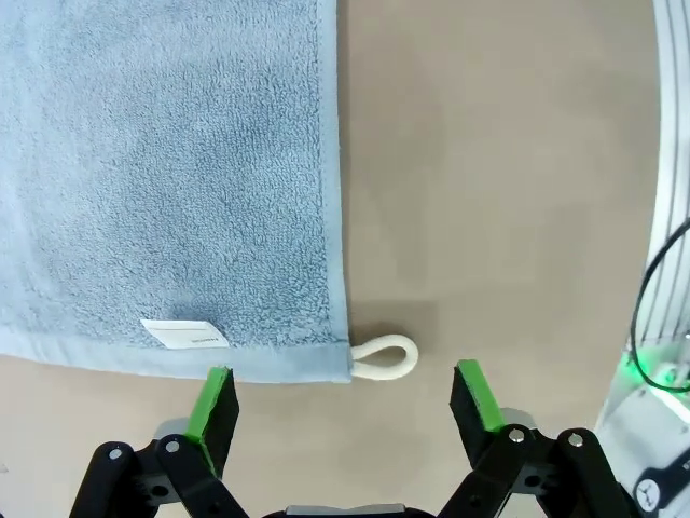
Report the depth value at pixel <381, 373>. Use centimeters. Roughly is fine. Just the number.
18

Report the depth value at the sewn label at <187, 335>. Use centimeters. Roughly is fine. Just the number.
17

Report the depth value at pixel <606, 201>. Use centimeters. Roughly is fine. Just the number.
15

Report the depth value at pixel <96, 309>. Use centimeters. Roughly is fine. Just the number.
17

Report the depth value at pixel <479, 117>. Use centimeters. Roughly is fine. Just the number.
14

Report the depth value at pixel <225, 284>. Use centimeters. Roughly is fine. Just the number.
16

